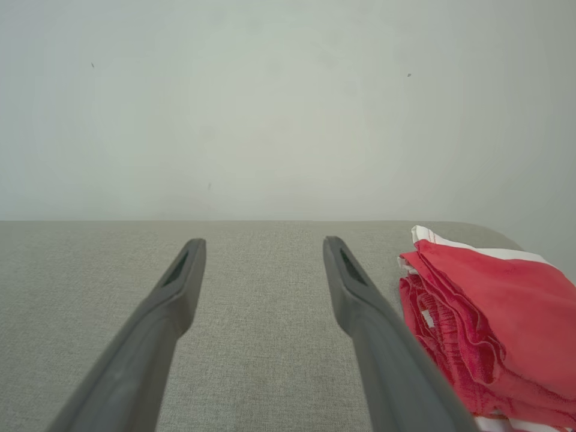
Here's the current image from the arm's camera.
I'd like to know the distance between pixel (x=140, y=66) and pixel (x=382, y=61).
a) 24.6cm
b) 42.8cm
b
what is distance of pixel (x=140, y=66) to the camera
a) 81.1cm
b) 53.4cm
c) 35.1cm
b
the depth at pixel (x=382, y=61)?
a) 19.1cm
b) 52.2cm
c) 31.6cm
b
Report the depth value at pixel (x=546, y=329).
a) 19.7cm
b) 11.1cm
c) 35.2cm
a
